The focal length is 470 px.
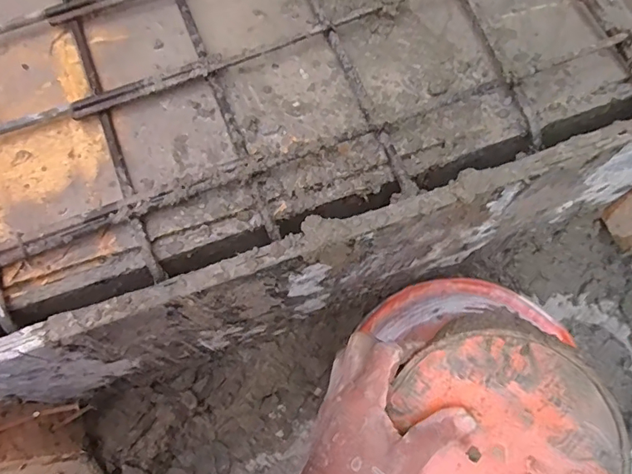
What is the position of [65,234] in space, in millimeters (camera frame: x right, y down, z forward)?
(-228, -1, 437)

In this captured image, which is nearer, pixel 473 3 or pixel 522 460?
pixel 522 460

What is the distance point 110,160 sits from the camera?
488 millimetres

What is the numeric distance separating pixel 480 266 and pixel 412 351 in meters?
0.285

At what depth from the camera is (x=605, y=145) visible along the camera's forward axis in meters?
0.383

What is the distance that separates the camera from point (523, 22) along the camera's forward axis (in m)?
0.543

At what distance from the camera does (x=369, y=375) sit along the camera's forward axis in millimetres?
350

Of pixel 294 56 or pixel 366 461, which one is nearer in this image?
pixel 366 461

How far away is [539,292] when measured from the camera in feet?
2.089

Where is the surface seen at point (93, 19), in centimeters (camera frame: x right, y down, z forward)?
(-24.8, -24.1, 54.9)

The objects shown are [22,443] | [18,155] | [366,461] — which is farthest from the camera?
[18,155]

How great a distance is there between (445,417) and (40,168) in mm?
449

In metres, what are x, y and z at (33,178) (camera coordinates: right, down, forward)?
(-0.281, -0.057, 0.482)

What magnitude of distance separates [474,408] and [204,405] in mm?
363

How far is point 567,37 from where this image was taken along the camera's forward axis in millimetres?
538

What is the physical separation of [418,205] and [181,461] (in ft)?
1.653

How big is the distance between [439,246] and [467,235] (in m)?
0.029

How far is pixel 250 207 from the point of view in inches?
18.48

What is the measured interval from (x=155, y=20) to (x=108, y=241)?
0.270m

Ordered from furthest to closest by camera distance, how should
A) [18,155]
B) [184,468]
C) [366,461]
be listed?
[184,468]
[18,155]
[366,461]

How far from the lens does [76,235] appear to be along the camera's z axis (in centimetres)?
44.1

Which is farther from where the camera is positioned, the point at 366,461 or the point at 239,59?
the point at 239,59

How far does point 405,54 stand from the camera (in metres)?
0.529
